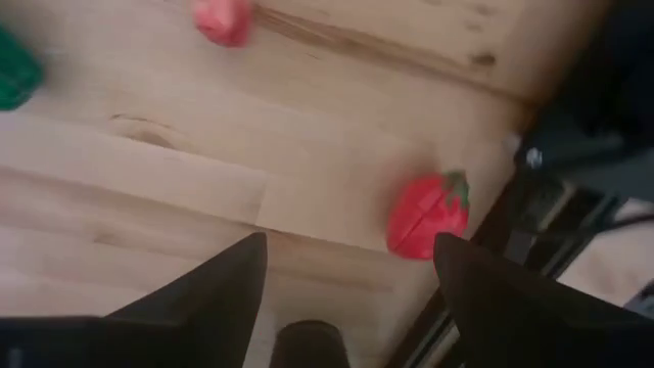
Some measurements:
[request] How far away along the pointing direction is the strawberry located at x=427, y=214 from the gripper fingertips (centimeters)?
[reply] That'd be 8.4 centimeters.
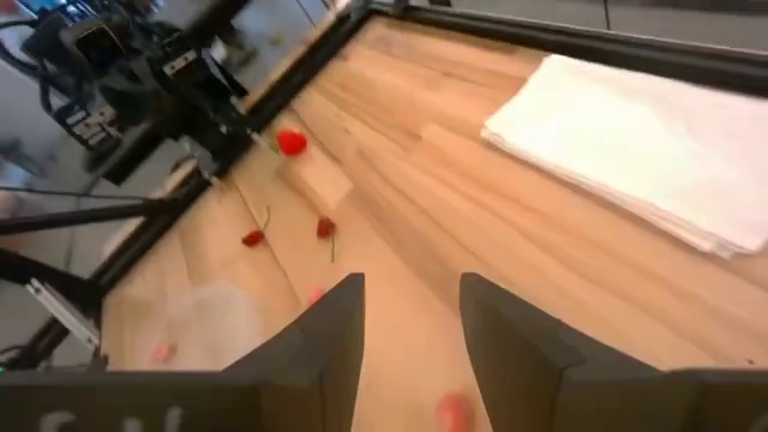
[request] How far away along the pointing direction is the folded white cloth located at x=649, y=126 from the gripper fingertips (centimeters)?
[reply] That'd be 21.7 centimeters.
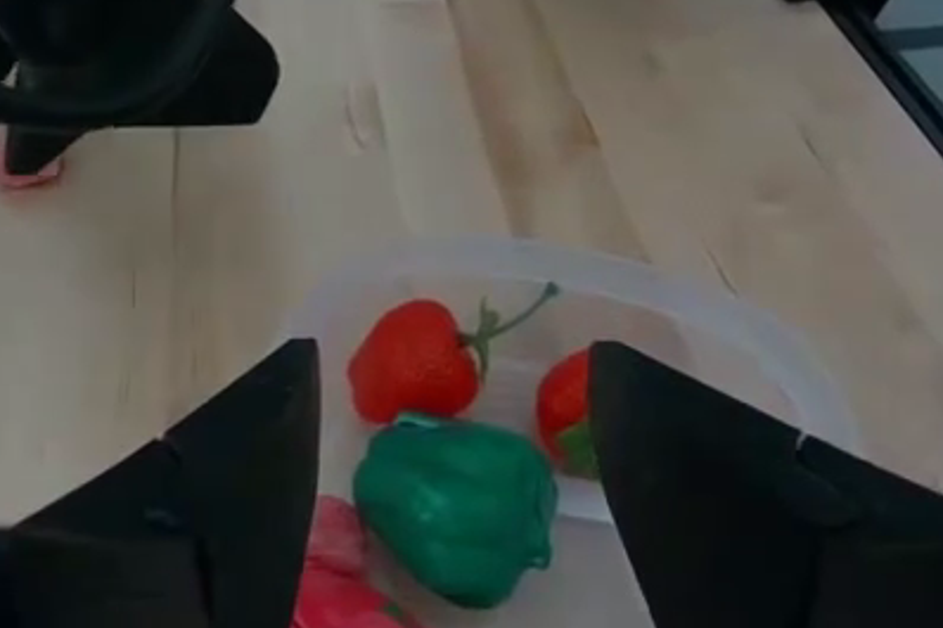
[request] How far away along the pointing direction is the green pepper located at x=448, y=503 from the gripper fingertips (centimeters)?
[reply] That'd be 6.5 centimeters.
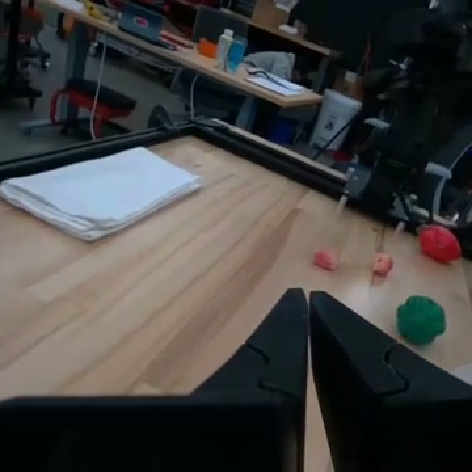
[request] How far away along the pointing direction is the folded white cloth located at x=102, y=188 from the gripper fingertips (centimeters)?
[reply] That'd be 37.6 centimeters.
